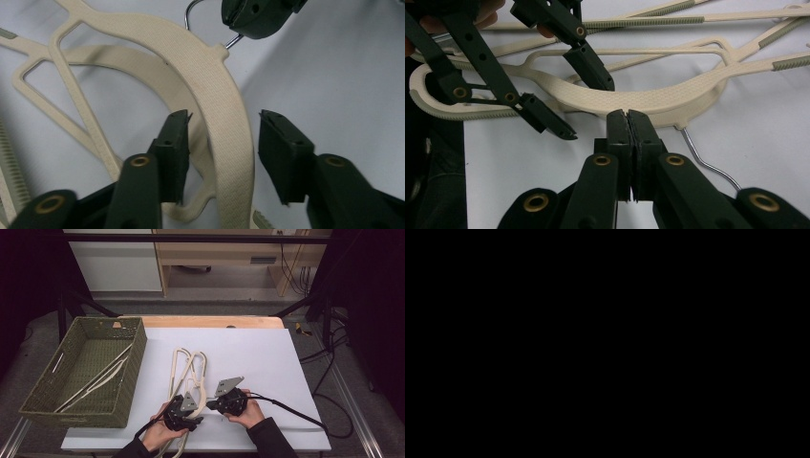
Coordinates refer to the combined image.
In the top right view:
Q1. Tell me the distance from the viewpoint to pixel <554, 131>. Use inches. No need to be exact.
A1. About 5 in.

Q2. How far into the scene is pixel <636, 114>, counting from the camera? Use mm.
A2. About 92 mm.

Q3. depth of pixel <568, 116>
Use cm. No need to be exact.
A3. About 17 cm.

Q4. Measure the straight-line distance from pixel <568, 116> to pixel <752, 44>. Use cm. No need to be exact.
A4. About 18 cm.

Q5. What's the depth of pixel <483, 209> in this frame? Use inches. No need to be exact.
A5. About 5 in.

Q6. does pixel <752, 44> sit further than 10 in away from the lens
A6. No.

